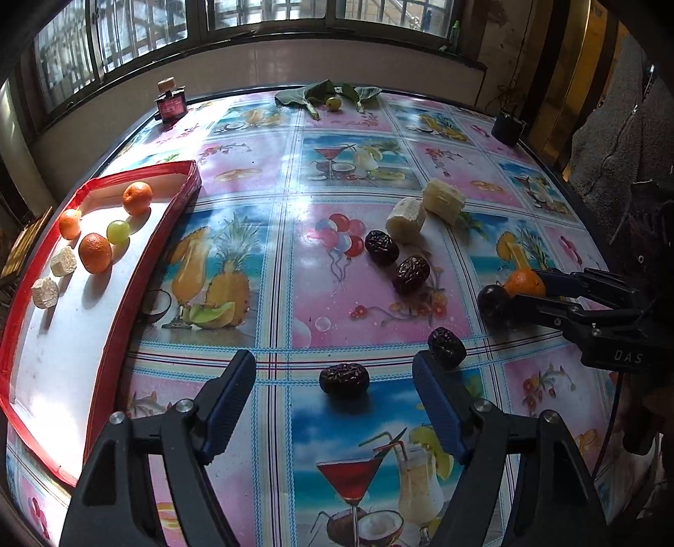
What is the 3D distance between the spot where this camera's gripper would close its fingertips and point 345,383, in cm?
1.8

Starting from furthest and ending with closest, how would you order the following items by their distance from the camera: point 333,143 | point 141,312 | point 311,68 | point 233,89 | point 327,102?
point 311,68, point 233,89, point 327,102, point 333,143, point 141,312

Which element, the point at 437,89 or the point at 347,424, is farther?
the point at 437,89

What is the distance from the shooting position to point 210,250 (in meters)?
0.187

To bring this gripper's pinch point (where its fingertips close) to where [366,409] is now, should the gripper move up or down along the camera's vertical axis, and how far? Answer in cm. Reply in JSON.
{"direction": "down", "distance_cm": 3.6}

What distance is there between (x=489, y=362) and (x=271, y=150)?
0.305 m

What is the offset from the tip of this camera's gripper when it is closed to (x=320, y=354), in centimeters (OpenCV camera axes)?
(-0.8, 0.7, 2.0)

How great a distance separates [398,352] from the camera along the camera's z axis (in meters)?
0.154

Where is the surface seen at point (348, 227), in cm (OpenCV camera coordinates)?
(1.1, -4.6, 20.6)

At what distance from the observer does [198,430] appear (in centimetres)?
6.5

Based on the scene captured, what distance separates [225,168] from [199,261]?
13.0cm

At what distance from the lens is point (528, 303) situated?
13.8 centimetres

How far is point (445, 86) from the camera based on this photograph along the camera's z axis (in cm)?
92.3

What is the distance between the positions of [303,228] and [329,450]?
0.523 ft

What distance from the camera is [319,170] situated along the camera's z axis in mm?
250

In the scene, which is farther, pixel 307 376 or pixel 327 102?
pixel 327 102

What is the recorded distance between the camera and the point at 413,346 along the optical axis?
0.157 meters

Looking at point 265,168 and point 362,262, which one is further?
point 265,168

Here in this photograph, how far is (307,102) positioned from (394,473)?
0.481 meters

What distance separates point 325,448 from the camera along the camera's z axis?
121 millimetres

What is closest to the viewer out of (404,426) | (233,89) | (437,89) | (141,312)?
(404,426)

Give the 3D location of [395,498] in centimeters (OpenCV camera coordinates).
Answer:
(3.4, 11.9, 10.5)

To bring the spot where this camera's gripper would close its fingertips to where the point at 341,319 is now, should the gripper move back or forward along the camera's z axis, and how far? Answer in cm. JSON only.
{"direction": "forward", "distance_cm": 3.3}

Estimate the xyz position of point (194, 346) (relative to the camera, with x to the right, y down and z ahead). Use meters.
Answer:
(-0.090, 0.040, 0.147)

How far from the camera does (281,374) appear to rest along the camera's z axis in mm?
143

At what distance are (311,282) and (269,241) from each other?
1.96 inches

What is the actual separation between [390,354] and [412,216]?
3.97 inches
